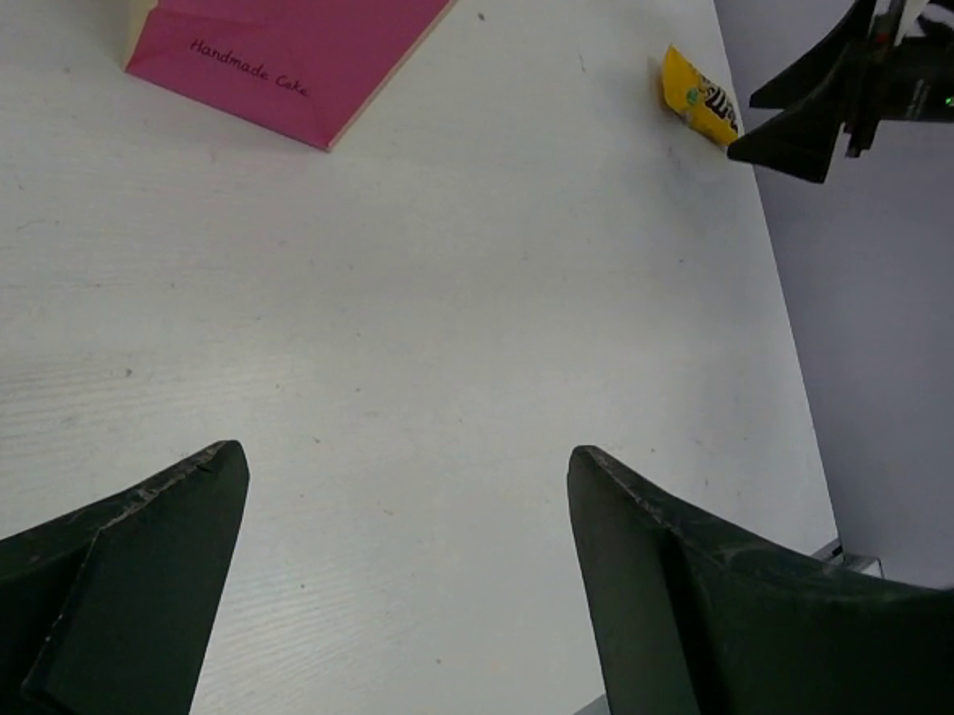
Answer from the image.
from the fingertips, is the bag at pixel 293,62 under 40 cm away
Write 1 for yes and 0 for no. 1
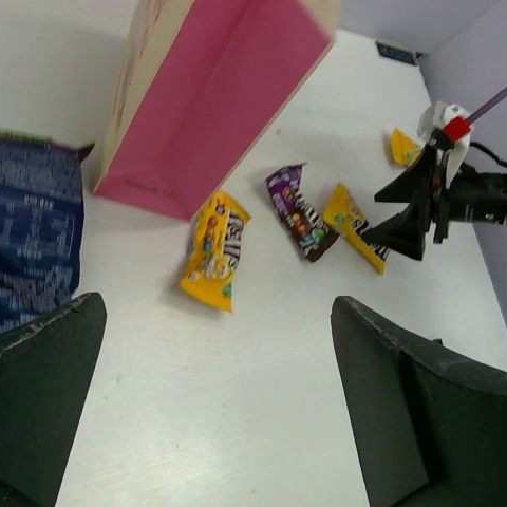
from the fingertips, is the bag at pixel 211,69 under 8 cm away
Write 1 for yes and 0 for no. 0
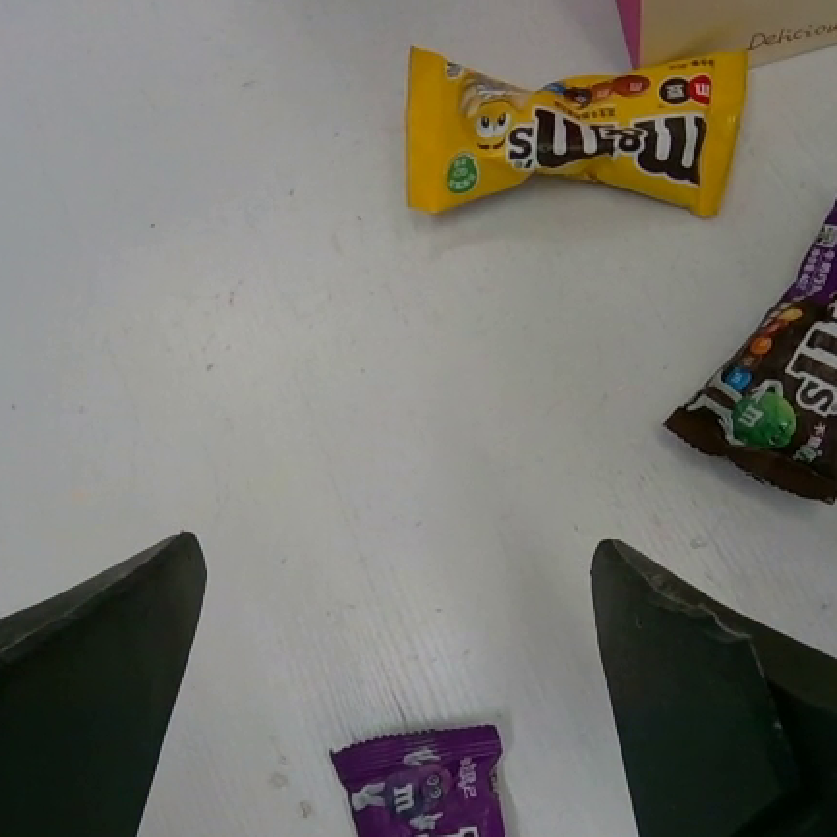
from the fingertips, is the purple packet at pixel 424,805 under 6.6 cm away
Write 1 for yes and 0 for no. 0
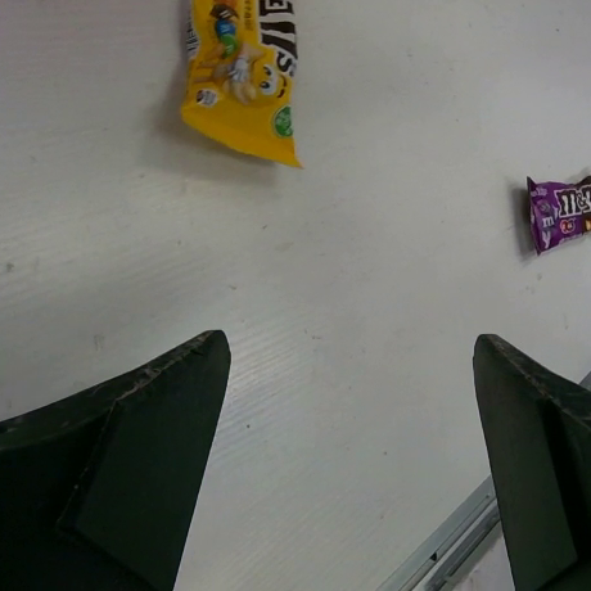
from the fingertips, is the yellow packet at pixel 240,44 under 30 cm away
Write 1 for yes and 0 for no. 1
